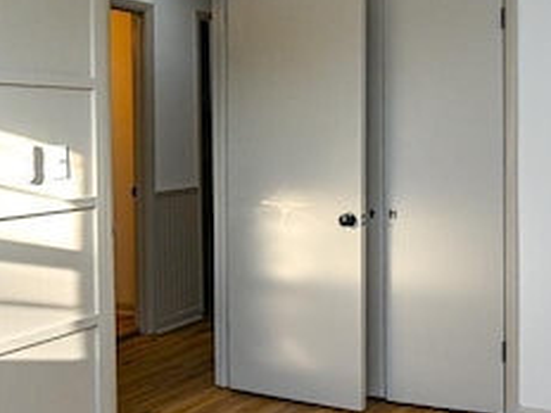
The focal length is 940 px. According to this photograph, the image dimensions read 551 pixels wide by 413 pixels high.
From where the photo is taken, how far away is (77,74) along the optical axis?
146 inches

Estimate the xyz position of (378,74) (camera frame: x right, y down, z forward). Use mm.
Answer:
(496, -620, 4523)

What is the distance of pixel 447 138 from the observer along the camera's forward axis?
4344mm

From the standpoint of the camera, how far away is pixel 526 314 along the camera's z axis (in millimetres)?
4112

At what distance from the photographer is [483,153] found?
4237mm

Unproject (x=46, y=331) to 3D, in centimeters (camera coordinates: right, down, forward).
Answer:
(-82, 46, 355)

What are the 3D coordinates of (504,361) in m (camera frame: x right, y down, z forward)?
(1.05, 0.71, 4.20)

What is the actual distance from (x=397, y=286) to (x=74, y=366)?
5.26 feet

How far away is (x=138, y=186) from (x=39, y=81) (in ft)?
9.28

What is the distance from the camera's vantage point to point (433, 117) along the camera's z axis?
173 inches

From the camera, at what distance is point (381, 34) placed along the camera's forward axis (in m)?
4.51

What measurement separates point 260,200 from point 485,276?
119 cm

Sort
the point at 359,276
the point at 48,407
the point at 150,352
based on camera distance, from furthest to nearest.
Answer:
the point at 150,352 > the point at 359,276 > the point at 48,407

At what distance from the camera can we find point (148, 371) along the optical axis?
210 inches

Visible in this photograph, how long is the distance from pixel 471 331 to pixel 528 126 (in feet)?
3.20

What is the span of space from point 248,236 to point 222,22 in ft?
3.45

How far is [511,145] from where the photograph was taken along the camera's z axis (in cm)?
412

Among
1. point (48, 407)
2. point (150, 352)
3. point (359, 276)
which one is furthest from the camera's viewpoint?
point (150, 352)

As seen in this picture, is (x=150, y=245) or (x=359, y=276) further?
(x=150, y=245)

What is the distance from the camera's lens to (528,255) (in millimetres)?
4100

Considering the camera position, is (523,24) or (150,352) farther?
(150,352)

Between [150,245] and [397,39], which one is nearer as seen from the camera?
[397,39]

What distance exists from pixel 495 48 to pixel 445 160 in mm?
547
